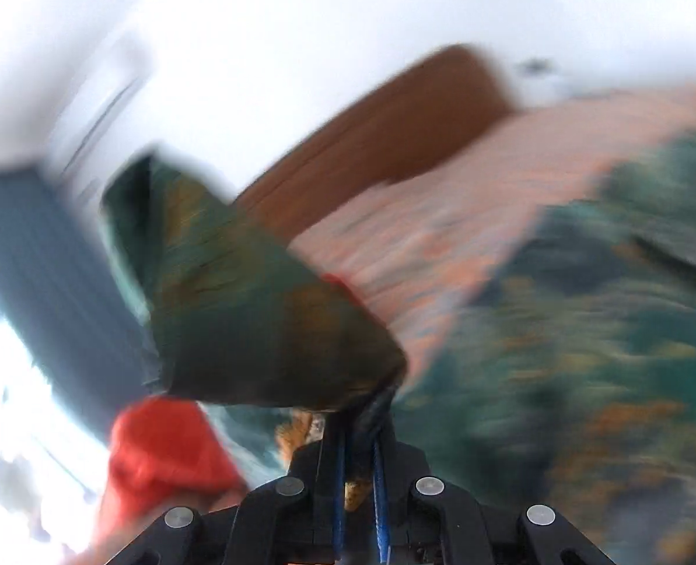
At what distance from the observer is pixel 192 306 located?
70 mm

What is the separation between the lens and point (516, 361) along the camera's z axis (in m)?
0.270

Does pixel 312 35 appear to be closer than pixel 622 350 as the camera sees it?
No

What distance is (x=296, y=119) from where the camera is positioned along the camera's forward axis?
1.806m

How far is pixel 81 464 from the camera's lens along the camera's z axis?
1302 millimetres

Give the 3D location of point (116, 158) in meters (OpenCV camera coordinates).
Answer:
(-1.444, -0.824, 1.843)

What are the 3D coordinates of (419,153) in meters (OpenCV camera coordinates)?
(0.359, -0.665, 1.748)

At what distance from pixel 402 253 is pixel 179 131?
1.667m

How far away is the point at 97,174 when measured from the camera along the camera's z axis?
186.7cm

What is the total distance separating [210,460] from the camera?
0.417m

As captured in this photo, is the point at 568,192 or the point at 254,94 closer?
the point at 568,192

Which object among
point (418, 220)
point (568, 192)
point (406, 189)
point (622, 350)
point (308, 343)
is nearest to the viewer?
point (308, 343)

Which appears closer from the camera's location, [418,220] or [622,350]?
[622,350]

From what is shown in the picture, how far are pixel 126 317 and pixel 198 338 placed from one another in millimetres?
2206

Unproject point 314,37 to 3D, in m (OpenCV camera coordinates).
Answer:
(-0.191, -1.362, 1.659)

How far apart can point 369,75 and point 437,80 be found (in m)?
0.364

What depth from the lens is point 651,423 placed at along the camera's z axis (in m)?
0.141

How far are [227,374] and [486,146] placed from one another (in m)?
1.625

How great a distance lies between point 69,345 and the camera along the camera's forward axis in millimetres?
1388

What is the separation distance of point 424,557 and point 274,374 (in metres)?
0.056

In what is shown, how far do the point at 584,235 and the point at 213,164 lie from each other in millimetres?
1943

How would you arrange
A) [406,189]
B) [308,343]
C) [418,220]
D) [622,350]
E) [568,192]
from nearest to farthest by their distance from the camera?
1. [308,343]
2. [622,350]
3. [568,192]
4. [418,220]
5. [406,189]

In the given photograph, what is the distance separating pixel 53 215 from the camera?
5.615ft
